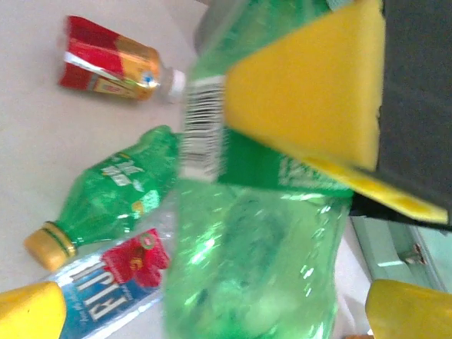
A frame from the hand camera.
Is the yellow cap left or right of the gripper, and by how much, in centimetres? 11.0 cm to the left
Please report the distance between the lens and the green bottle at (121, 188). Answer in centimetres. 22.7 cm
gripper has to go left to reach the green bottle at (121, 188)? Return a boolean. true
Moving forward 5 cm along where it's aimed, does the hand stay short of the yellow cap? Return a boolean. true
